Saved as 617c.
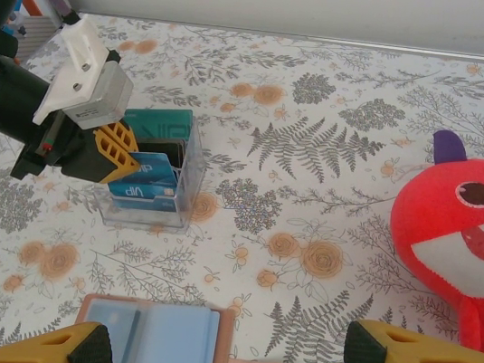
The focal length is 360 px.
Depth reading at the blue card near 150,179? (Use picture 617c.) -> The blue card near 150,179 sits 38.1 centimetres from the camera.
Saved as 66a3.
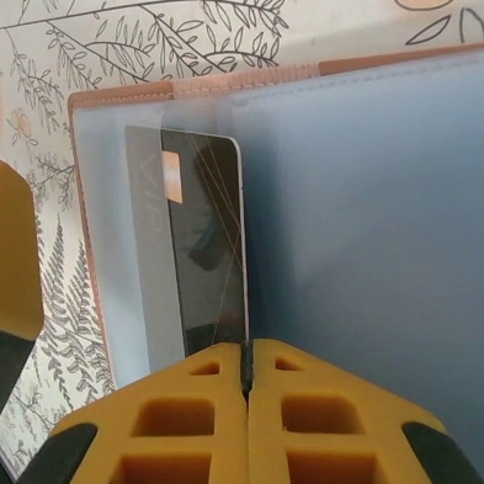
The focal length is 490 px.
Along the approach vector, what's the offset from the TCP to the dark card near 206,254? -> The axial distance from the jaws to the dark card near 206,254 is 2.2 centimetres.
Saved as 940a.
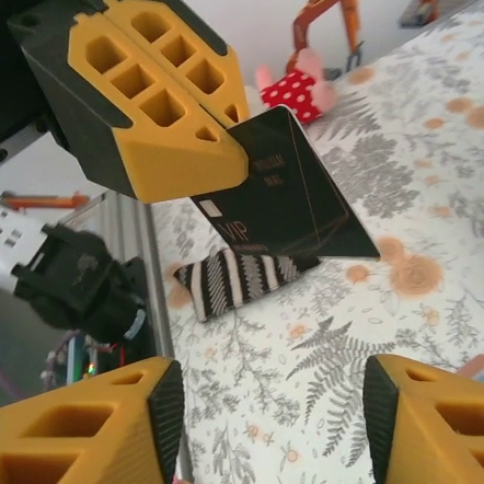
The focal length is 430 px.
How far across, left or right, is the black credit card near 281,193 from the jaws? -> The side offset from the fingertips to the black credit card near 281,193 works out to 0.3 centimetres right.
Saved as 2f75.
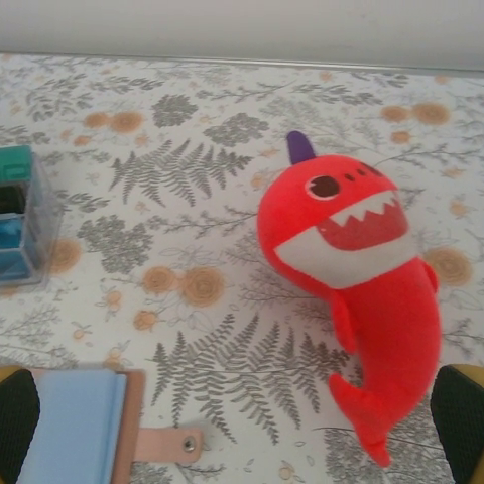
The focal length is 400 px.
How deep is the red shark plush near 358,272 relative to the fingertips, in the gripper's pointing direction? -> Depth-wise, along the approach, the red shark plush near 358,272 lies in front of the fingers by 16.3 centimetres.
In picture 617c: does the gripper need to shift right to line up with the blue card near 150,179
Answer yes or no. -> no
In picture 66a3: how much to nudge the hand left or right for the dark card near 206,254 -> To be in line with the dark card near 206,254, the fingertips should slide 0.9 centimetres left.
